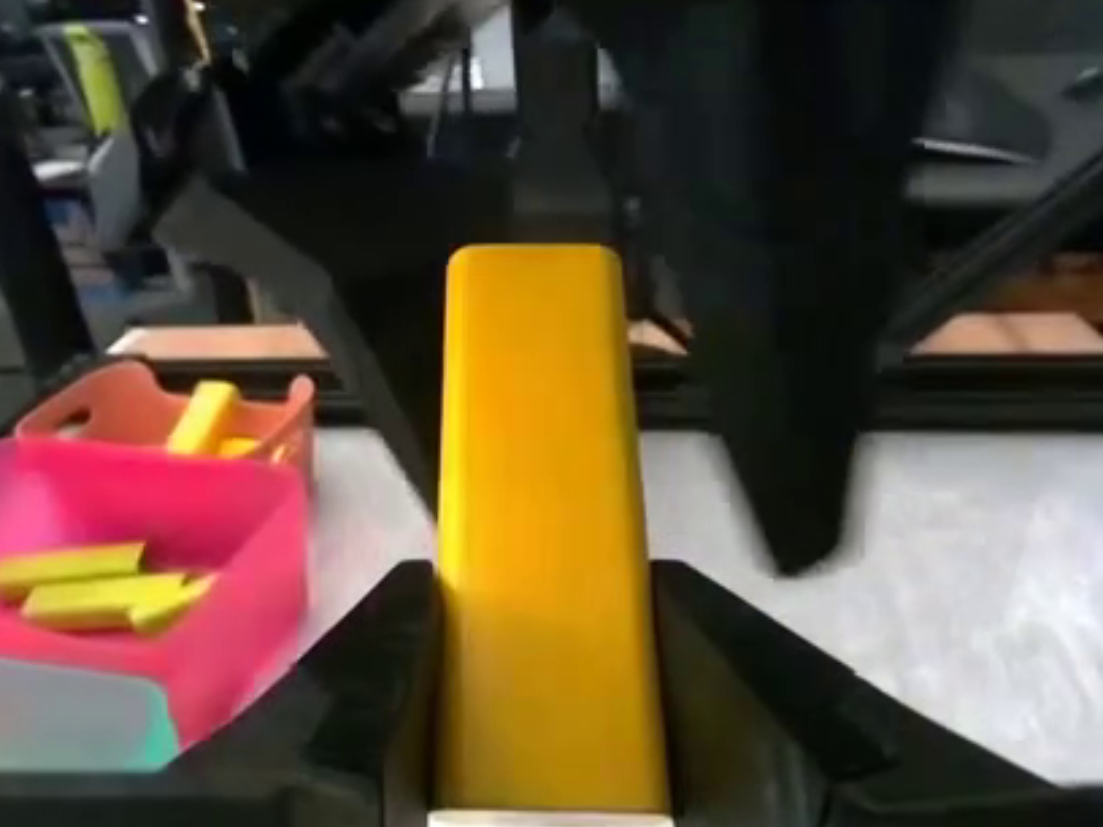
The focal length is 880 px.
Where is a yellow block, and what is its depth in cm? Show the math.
Position in the image: (542, 504)
Edge pixels: (439, 528), (642, 528)
Size in the image = 642 - 439 = 203 px
Actual size ≈ 2.4 cm
Distance = focal length × actual size / size in the image = 880 × 2.4 / 203 = 10.4 cm
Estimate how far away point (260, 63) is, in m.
0.140
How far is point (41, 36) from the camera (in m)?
2.408
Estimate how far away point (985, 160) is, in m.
0.747
